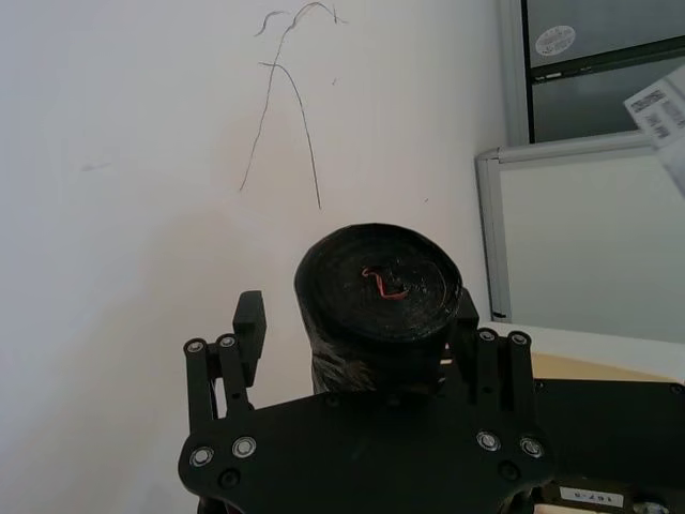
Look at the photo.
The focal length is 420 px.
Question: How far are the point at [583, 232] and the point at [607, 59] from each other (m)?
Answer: Roughly 0.354 metres

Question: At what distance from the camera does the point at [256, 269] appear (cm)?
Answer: Roughly 25.8 centimetres

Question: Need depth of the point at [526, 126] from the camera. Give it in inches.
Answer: Roughly 29.5 inches

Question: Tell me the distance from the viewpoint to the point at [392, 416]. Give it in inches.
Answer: Roughly 4.8 inches

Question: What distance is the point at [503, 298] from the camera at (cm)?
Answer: Roughly 62.4 centimetres

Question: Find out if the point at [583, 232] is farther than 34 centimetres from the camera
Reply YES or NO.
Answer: YES

